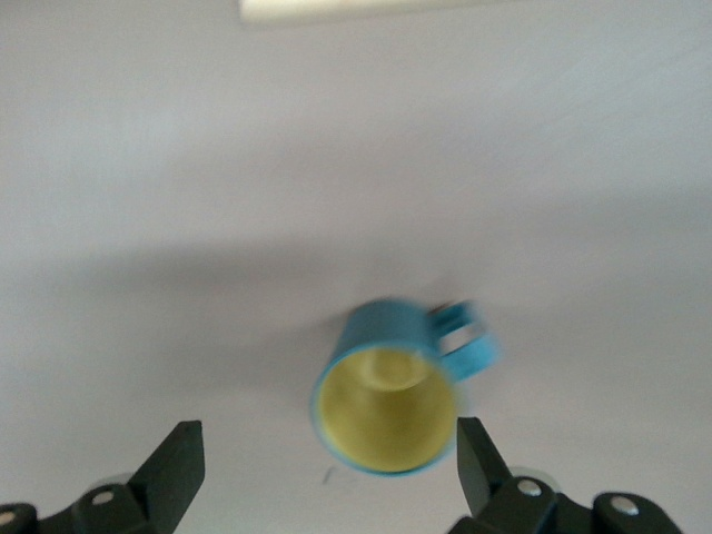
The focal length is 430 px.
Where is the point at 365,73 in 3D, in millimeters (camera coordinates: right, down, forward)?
(4, -131, 289)

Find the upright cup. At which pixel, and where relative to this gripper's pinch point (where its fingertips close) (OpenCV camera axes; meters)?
(392, 389), offset (0.035, 0.030, 0.154)

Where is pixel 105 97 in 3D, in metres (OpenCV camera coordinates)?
(-0.185, -0.125, 0.311)

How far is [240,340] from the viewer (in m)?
0.339

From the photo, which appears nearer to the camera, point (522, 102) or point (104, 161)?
point (522, 102)

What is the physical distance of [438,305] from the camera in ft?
1.045

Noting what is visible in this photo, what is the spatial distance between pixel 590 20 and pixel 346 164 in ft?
0.590

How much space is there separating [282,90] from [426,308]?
7.32 inches

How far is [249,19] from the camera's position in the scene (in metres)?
0.290

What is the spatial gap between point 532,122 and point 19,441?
501mm

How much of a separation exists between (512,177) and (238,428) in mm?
291

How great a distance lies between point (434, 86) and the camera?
0.941 ft

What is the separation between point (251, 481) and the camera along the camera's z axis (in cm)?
36.7

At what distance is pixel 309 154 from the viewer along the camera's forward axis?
0.304m

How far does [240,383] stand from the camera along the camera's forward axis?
0.348 meters

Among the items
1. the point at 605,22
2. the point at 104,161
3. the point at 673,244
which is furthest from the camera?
the point at 104,161

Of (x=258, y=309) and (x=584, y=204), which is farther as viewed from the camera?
(x=258, y=309)

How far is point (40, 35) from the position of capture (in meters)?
0.307
